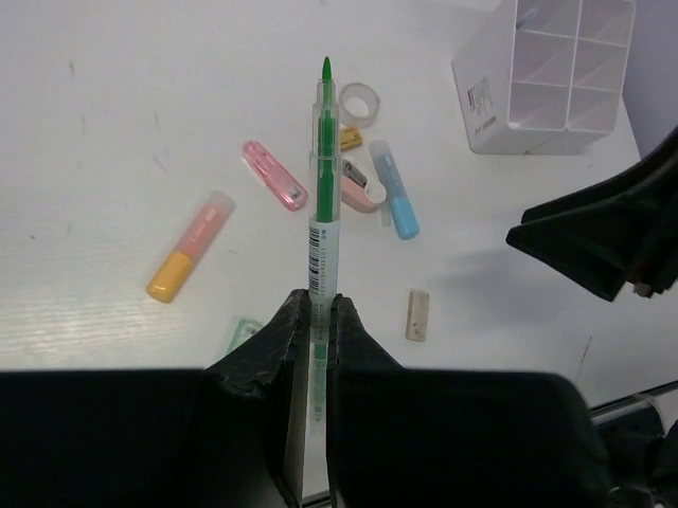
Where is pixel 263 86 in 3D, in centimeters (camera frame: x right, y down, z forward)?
(-8.4, -19.0, 45.9)

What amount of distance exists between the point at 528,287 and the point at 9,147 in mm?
572

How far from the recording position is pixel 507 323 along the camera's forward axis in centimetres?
50.6

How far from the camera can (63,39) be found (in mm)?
394

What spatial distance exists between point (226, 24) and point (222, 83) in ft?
0.244

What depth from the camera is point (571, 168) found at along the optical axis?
60.8 cm

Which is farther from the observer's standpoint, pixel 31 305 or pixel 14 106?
pixel 14 106

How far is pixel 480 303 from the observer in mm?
498

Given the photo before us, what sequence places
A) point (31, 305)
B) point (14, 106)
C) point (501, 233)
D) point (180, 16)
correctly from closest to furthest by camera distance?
point (31, 305), point (14, 106), point (180, 16), point (501, 233)

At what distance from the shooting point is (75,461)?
3.0cm

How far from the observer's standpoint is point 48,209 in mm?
359

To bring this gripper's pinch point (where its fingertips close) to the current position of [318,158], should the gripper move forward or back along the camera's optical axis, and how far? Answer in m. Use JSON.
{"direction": "back", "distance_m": 0.032}

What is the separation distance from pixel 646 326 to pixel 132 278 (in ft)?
2.200

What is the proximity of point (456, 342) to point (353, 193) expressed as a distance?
0.676 ft

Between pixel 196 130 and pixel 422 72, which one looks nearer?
pixel 196 130

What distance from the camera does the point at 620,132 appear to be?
0.668 metres

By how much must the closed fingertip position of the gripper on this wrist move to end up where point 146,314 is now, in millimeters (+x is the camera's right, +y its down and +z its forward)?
(-165, 34, 219)

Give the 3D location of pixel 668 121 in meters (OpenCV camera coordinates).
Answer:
(0.534, -0.221, 0.666)

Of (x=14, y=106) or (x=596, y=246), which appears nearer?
(x=596, y=246)

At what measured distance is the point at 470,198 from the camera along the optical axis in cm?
52.8

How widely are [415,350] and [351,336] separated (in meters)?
0.371

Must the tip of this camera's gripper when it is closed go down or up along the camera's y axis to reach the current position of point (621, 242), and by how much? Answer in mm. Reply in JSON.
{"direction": "up", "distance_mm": 26}

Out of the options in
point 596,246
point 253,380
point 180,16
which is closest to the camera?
point 253,380

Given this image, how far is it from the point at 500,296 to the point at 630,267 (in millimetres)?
264

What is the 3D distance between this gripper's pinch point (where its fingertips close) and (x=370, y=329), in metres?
0.301

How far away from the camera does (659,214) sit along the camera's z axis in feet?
0.776

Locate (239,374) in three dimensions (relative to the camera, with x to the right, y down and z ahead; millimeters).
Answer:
(-18, 22, 77)
